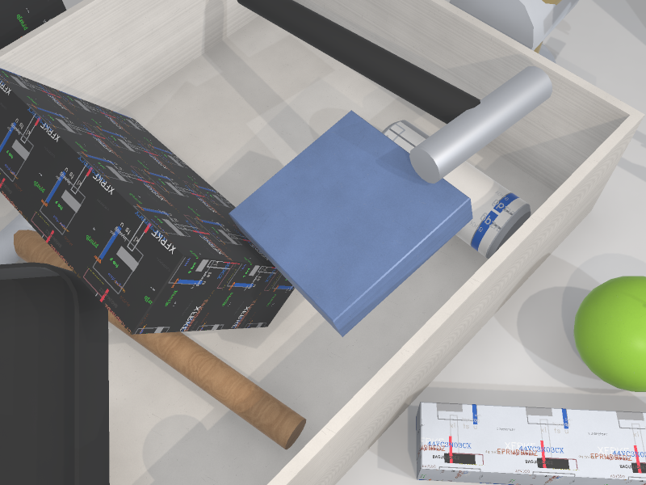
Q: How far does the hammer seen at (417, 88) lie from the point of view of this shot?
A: 45.4 cm.
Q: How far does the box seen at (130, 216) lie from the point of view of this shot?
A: 37.7 cm.
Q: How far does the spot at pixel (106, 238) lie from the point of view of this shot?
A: 38.4 cm.
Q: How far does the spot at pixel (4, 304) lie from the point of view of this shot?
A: 45.7 cm.
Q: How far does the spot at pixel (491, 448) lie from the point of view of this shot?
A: 42.1 cm.
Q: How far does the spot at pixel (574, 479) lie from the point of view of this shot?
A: 41.8 cm.
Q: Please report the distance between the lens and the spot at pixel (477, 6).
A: 51.8 cm.
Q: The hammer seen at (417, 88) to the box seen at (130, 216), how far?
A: 21.5 cm.
